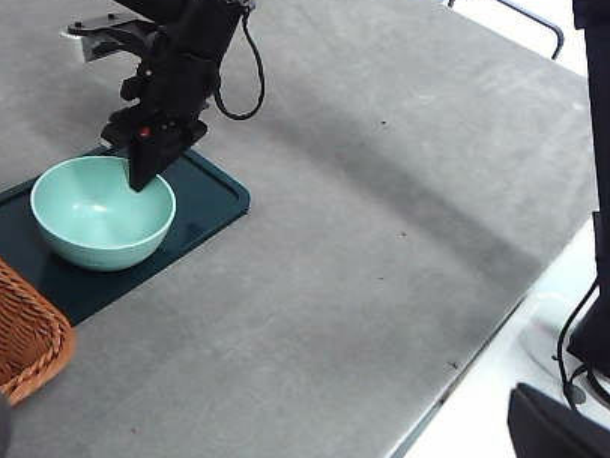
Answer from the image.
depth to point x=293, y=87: 87.8 cm
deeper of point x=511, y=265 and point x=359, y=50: point x=359, y=50
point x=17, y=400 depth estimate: 42.8 cm
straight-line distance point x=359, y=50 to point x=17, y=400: 71.2 cm
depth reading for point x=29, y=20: 86.6 cm
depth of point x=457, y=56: 102.9 cm
